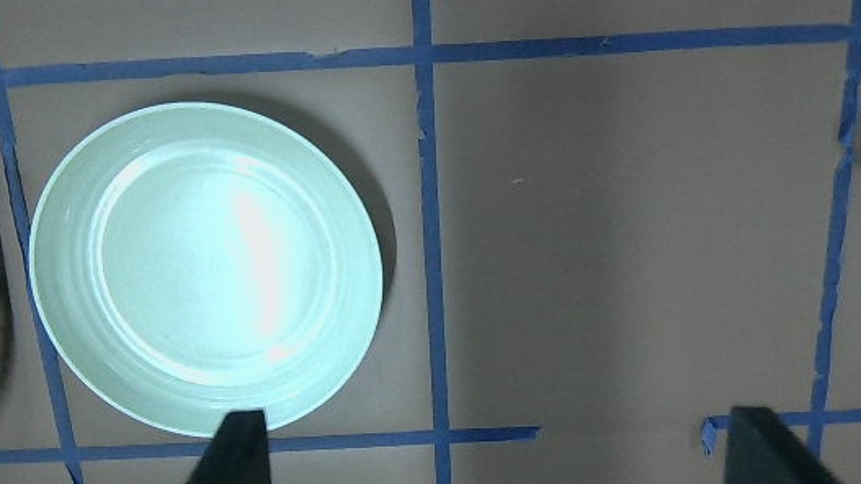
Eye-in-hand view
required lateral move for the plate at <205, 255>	left
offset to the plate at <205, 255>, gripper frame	left 154 mm, down 28 mm and forward 280 mm
